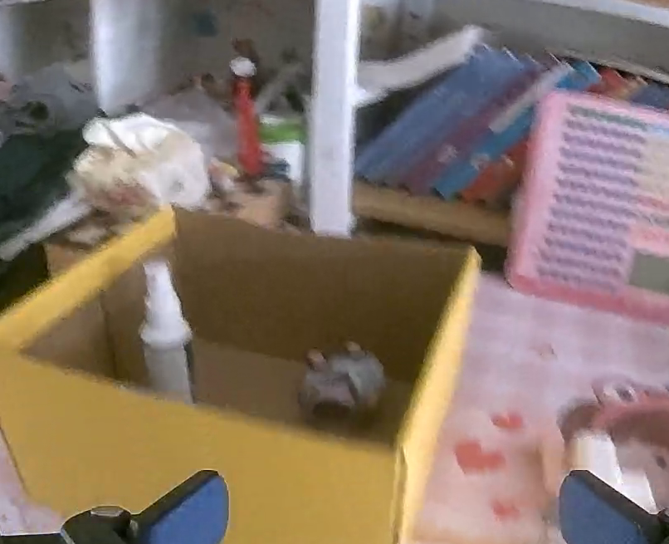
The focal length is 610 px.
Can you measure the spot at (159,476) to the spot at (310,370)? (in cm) approx 15.4 cm
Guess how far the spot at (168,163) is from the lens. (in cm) 61.3 cm, roughly.
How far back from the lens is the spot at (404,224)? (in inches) 29.7 in, roughly.
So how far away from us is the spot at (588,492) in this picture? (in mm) 111 mm.
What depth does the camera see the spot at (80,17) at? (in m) Approximately 1.118 m.
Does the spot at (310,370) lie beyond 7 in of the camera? Yes
